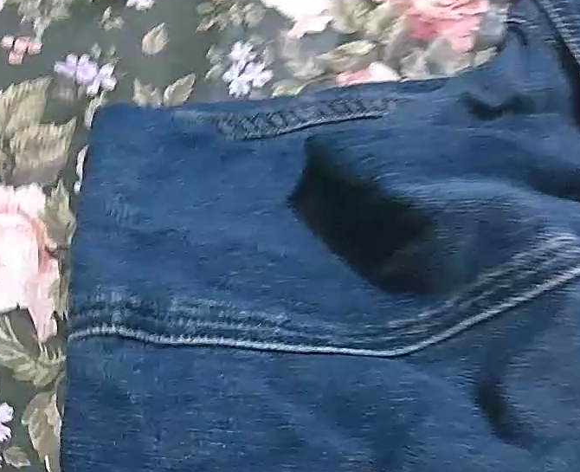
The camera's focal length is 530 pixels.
Input: Compare the depth of pixel (443, 25) and pixel (312, 442); which is closer to the camera?
Output: pixel (312, 442)
Input: Camera-to-pixel (460, 374) range in cm? Just the number.
Output: 14.7
Input: Estimate the camera's range to pixel (48, 15). (in cm) Just the number.
Output: 23.1
Input: Identify the one closer to the camera: pixel (371, 65) or pixel (397, 268).
Output: pixel (397, 268)
Input: I need the actual distance from pixel (257, 298) to pixel (460, 374), not the on-screen one. (in cm) Just the number.
Output: 6.9
Input: What distance separates pixel (257, 298) from the camera in cm? Just the number.
Output: 17.3
Input: dist pixel (48, 15) to pixel (312, 442) in cm? Just the number.
Output: 23.0
